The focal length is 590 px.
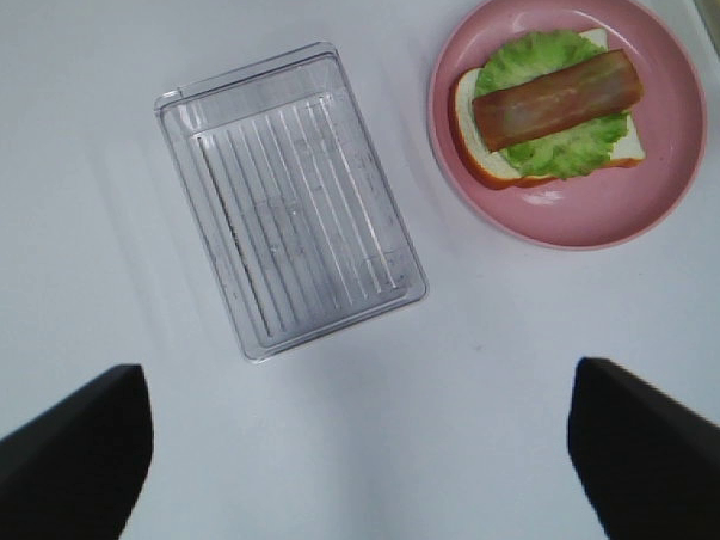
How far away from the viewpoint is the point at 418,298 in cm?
44.4

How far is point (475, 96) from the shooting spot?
17.06 inches

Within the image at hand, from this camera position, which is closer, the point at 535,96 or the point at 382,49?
the point at 535,96

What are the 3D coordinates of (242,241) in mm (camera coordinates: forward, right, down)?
(440, -88, -21)

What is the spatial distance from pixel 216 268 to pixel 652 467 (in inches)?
14.82

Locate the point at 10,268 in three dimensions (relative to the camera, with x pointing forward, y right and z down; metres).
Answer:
(0.428, -0.252, -0.002)

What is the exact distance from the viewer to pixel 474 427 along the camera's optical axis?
43.6 centimetres

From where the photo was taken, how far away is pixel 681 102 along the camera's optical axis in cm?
45.1

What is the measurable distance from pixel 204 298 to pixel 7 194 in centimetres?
16.3

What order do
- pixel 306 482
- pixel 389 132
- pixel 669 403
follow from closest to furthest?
pixel 669 403
pixel 306 482
pixel 389 132

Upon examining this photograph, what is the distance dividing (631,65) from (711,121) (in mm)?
96

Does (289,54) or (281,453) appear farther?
(289,54)

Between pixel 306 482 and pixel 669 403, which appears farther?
pixel 306 482

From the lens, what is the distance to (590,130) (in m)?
0.437

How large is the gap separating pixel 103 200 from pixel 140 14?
0.148 m

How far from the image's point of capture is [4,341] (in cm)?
42.3

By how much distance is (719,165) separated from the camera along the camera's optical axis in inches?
18.49

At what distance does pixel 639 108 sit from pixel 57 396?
48.4 centimetres

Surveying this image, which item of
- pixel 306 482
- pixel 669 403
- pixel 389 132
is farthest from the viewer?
pixel 389 132

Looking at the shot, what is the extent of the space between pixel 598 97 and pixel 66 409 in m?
0.428

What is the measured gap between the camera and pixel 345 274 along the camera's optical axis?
17.42 inches

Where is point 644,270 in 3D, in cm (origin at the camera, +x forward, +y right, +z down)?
(45.7, 21.8, 0.0)

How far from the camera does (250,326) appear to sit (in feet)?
1.425
